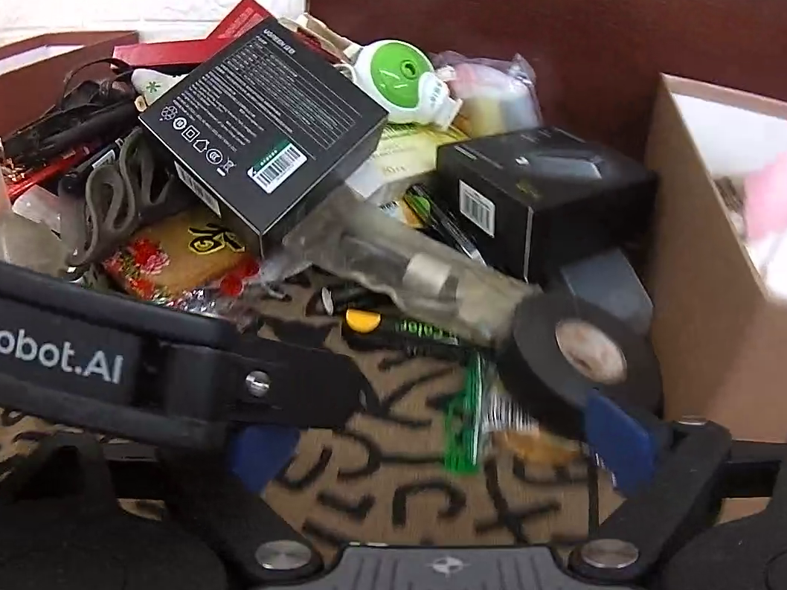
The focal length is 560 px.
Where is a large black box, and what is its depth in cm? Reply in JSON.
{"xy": [265, 135], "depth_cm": 27.8}
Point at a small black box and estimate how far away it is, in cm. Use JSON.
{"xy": [537, 194], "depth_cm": 28.9}
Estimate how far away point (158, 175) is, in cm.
29.4
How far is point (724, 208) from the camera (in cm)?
19.5
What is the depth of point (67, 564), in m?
0.047
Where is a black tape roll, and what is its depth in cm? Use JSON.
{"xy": [582, 354], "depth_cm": 23.4}
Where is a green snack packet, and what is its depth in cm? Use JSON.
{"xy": [470, 417], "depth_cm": 24.1}
